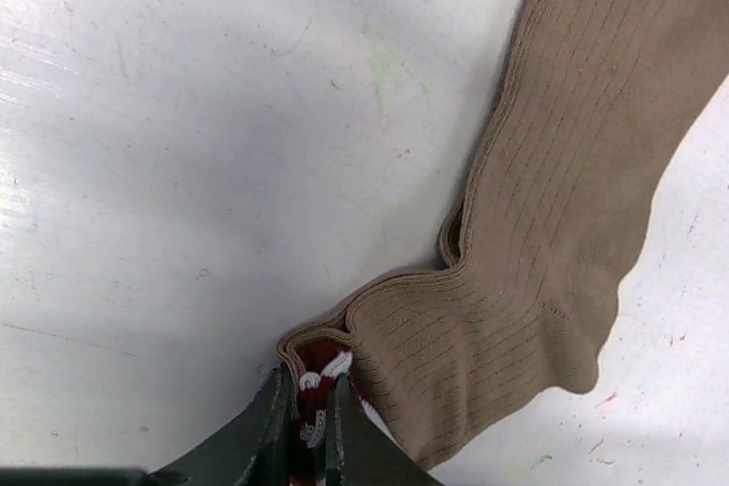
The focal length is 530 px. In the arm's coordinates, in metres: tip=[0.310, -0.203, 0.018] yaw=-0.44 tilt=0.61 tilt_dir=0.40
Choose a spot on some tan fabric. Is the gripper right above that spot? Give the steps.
Tan fabric: pixel (610, 75)
Where the gripper would land: (314, 382)
Gap right in the image ≈ 0.093 m
Gap up in the image ≈ 0.080 m
Image right, in the arm's axes = (cos(yaw), sin(yaw)) = (cos(-0.44), sin(-0.44)) = (0.905, -0.426)
Image up, in the arm's axes = (-sin(yaw), cos(yaw)) = (0.426, 0.905)
Move = gap right × image right + gap up × image up = 0.093 × (0.905, -0.426) + 0.080 × (0.426, 0.905) = (0.118, 0.033) m
Target = tip + move = (0.310, -0.203) + (0.118, 0.033) = (0.428, -0.170) m
Distance to move = √(0.118² + 0.033²) = 0.123 m
Lined up (within 0.02 m)? 0.123 ≥ 0.02, so no
